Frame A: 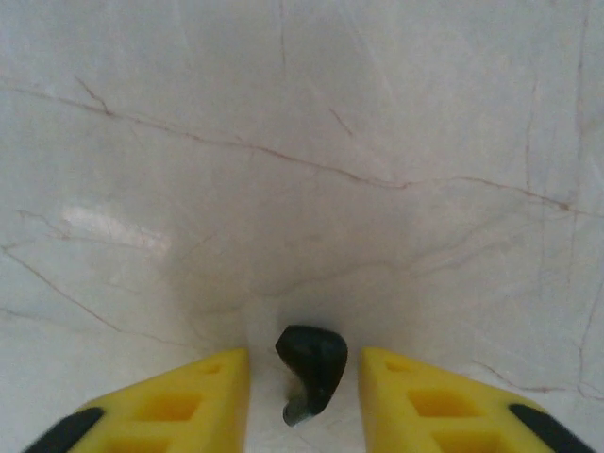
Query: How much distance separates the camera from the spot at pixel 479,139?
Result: Approximately 7.4cm.
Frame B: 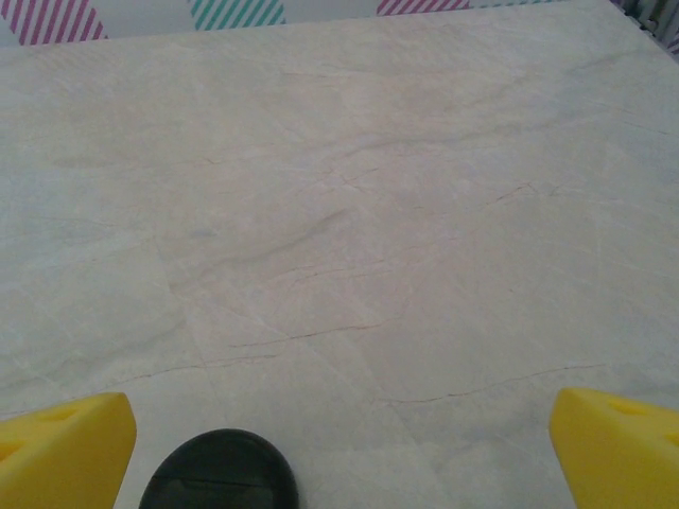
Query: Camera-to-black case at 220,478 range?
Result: I'd estimate 12.8cm.
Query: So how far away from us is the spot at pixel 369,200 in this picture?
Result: Its depth is about 22.7cm.
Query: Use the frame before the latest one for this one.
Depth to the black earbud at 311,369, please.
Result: Its depth is about 8.2cm.
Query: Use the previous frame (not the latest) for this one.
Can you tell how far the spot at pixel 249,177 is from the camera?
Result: The camera is 7.5cm from the spot at pixel 249,177.
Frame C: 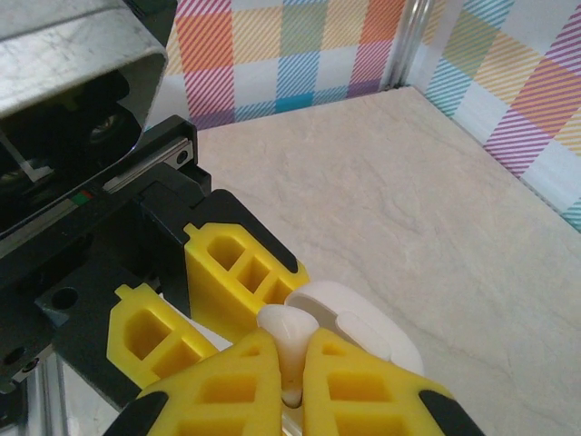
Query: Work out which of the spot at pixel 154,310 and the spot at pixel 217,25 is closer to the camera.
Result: Looks like the spot at pixel 154,310.
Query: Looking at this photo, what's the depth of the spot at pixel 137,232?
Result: Looks like 11.9cm.
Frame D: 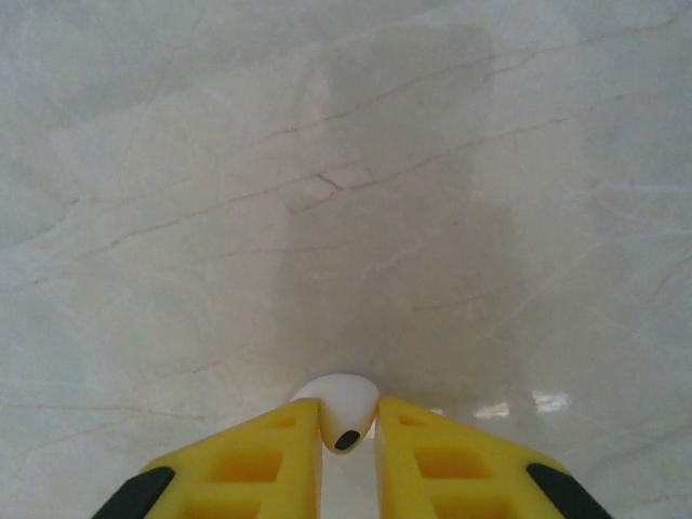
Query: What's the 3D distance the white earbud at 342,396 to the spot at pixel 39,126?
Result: About 8.3cm.
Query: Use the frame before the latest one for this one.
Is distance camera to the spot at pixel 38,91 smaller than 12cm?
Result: Yes.
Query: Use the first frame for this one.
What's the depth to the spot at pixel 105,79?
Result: It's about 6.7cm away.
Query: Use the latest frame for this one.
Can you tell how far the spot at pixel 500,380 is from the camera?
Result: 9.1cm, roughly.
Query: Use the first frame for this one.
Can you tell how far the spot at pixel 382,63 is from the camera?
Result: About 6.8cm.
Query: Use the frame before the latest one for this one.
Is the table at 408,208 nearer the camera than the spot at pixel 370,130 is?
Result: Yes.
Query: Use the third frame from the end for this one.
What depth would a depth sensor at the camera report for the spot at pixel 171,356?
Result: About 17.6cm from the camera.
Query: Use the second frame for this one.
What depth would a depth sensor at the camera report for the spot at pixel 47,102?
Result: Roughly 32.1cm from the viewpoint.
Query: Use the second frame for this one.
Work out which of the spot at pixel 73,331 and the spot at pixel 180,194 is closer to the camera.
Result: The spot at pixel 73,331 is nearer.
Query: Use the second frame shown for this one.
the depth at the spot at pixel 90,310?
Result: 19.4cm or so.
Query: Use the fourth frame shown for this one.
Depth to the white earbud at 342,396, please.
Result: Its depth is about 9.0cm.
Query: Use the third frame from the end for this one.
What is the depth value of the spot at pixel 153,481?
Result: Somewhere near 13.1cm.
